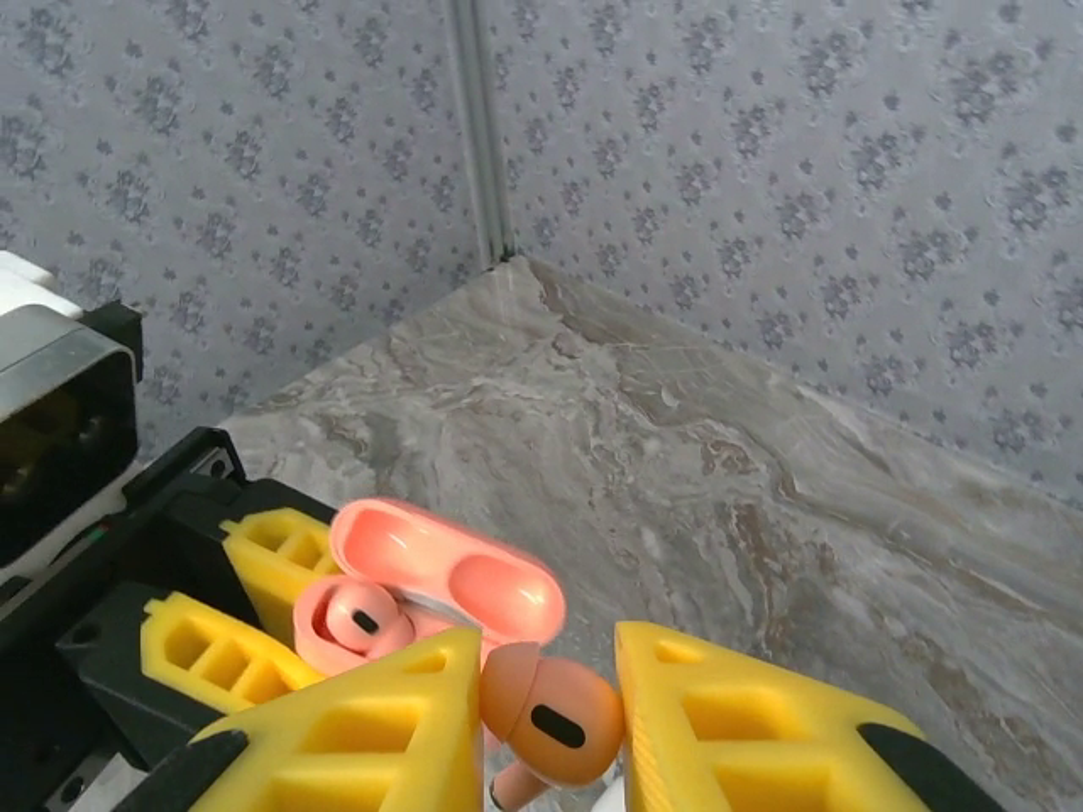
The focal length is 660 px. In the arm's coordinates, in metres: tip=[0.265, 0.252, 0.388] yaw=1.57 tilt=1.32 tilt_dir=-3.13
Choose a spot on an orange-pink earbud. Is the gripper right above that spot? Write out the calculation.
Orange-pink earbud: pixel (550, 709)
Where the gripper would land: (551, 656)
Error right in the image ≈ 0.000 m
Error up in the image ≈ -0.009 m
Image right, in the arm's axes = (cos(yaw), sin(yaw)) = (cos(1.57), sin(1.57)) = (0.001, 1.000)
Image up, in the arm's axes = (-sin(yaw), cos(yaw)) = (-1.000, 0.001)
Move = error right × image right + error up × image up = 0.000 × (0.001, 1.000) + (-0.009) × (-1.000, 0.001) = (0.009, 0.000) m
Goal = tip + move = (0.265, 0.252) + (0.009, 0.000) = (0.274, 0.252) m
Length of the move = √(0.009² + 0.000²) = 0.009 m
Lined up (within 0.02 m)? 0.009 < 0.02, so yes
